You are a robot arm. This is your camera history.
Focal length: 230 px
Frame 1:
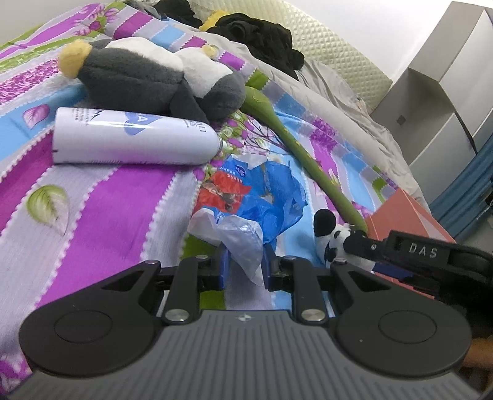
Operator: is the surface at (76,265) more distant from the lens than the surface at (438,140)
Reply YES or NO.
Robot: NO
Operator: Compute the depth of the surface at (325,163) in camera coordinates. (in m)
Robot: ~0.528 metres
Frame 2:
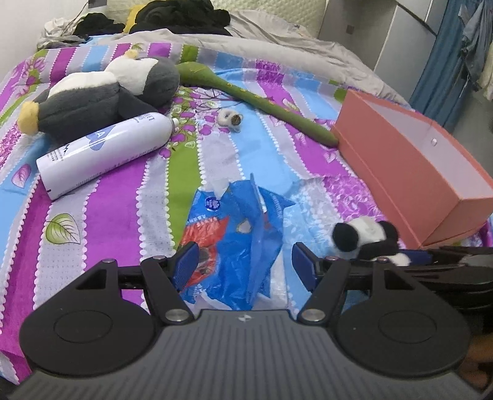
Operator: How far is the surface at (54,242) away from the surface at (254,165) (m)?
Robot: ~0.287 metres
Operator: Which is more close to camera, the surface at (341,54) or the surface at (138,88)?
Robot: the surface at (138,88)
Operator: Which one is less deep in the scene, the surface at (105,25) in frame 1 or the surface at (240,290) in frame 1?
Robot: the surface at (240,290) in frame 1
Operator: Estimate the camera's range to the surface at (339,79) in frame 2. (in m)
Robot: ~0.689 metres
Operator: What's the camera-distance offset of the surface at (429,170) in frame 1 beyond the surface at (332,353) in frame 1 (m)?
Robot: ~1.643 metres
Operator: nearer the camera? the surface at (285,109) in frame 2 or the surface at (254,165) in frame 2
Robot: the surface at (254,165) in frame 2
